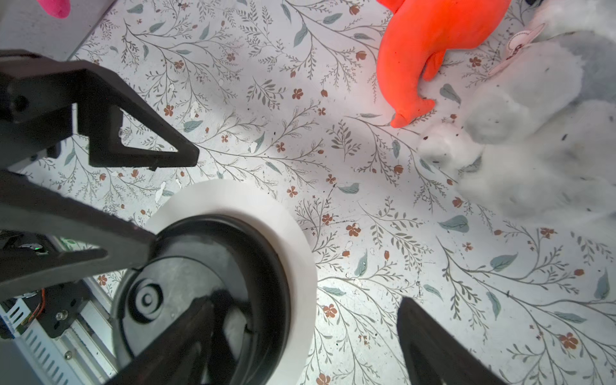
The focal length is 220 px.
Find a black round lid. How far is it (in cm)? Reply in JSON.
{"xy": [215, 258], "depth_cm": 9.7}
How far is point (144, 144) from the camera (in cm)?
33.8
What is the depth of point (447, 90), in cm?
29.4
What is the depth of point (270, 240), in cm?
11.7
